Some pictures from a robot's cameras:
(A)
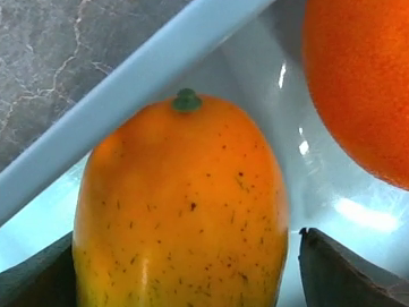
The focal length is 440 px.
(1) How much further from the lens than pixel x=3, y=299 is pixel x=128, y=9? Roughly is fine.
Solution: The range offset of pixel x=128, y=9 beyond pixel x=3, y=299 is 50 millimetres.
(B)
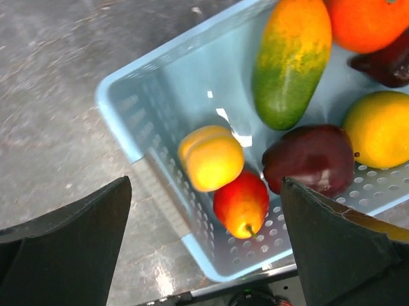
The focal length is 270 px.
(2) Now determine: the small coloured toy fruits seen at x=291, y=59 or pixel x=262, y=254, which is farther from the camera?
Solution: Measured from the camera, the farther of the small coloured toy fruits seen at x=291, y=59 and pixel x=262, y=254 is pixel x=262, y=254.
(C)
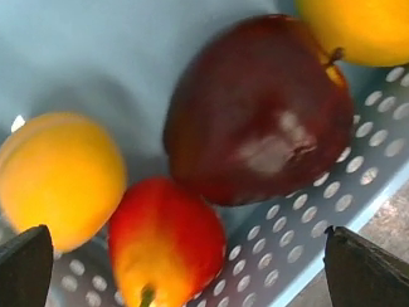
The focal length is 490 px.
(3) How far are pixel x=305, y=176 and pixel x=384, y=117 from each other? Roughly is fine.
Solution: Pixel x=384, y=117 lies at a distance from pixel x=305, y=176 of about 46 millimetres.
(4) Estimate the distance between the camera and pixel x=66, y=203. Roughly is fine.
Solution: Pixel x=66, y=203 sits 208 millimetres from the camera.
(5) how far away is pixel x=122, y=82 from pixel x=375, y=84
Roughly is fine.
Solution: The Euclidean distance from pixel x=375, y=84 to pixel x=122, y=82 measures 127 millimetres.
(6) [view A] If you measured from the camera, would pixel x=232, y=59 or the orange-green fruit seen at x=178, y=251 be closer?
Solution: Depth-wise, of pixel x=232, y=59 and the orange-green fruit seen at x=178, y=251, the nearer is the orange-green fruit seen at x=178, y=251.
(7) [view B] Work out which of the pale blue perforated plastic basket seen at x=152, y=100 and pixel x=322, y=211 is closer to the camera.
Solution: From the camera's viewpoint, the closer of the pale blue perforated plastic basket seen at x=152, y=100 and pixel x=322, y=211 is pixel x=322, y=211.
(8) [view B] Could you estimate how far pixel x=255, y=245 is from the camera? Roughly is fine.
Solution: Looking through the camera, pixel x=255, y=245 is about 270 millimetres away.
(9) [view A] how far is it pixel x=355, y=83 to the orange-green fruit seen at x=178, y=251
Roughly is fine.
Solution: In the real scene, pixel x=355, y=83 and the orange-green fruit seen at x=178, y=251 are separated by 52 millimetres, point to point.
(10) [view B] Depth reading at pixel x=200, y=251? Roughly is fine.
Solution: The camera is separated from pixel x=200, y=251 by 241 millimetres.
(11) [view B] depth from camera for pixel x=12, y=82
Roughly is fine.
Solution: The range from the camera to pixel x=12, y=82 is 270 millimetres.
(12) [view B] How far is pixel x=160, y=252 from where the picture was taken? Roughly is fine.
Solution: Seen from the camera, pixel x=160, y=252 lies at a depth of 340 millimetres.
